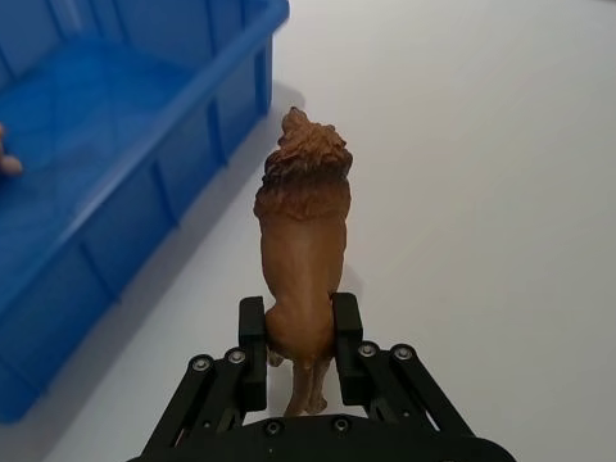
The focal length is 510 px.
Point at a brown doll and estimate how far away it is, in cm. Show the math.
Position in the image: (302, 202)
Edges: (262, 259), (341, 266)
Apparent size = sqrt((341 - 262)**2 + (266 - 259)**2) = 79 px
Real size ~ 2.6 cm
Depth = focal length * real size / apparent size = 510 * 2.6 / 79 = 16.8 cm
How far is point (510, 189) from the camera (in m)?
0.28
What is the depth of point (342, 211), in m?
0.17
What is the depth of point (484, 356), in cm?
21.6
